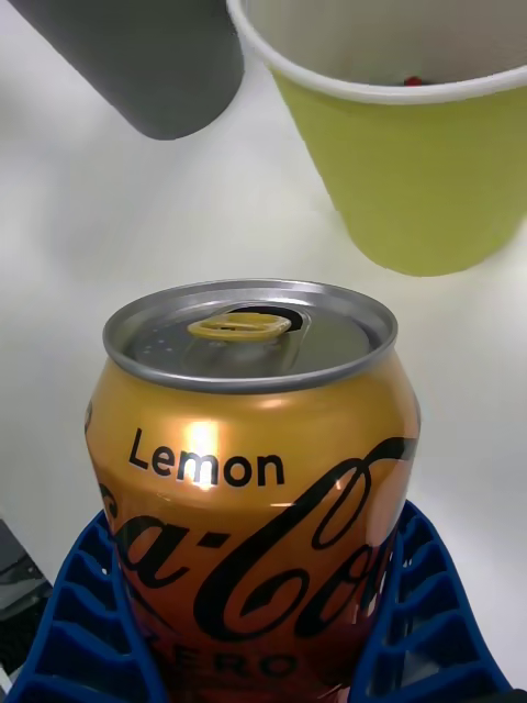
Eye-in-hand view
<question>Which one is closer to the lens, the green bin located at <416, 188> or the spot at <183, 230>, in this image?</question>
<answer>the green bin located at <416, 188></answer>
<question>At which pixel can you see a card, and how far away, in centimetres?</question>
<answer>not found</answer>
